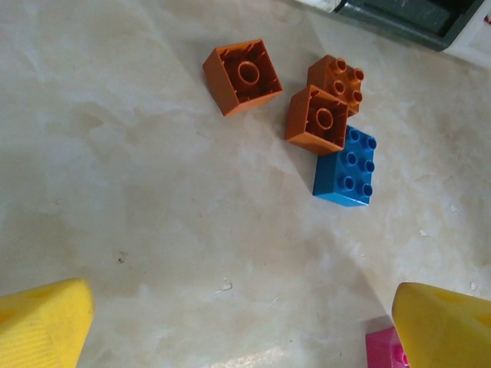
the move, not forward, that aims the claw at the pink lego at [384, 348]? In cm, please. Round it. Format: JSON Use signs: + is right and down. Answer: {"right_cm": 9, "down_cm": 11}
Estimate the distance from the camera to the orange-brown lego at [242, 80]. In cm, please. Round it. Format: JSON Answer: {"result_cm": 16}
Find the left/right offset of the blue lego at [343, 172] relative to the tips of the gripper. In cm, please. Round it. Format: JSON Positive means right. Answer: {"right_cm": 6}
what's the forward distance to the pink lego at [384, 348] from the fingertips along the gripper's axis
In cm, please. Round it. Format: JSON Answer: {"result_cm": 6}
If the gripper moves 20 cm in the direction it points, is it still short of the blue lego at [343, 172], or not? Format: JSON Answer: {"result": false}
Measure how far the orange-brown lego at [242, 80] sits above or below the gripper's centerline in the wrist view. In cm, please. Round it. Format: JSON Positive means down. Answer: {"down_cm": -5}
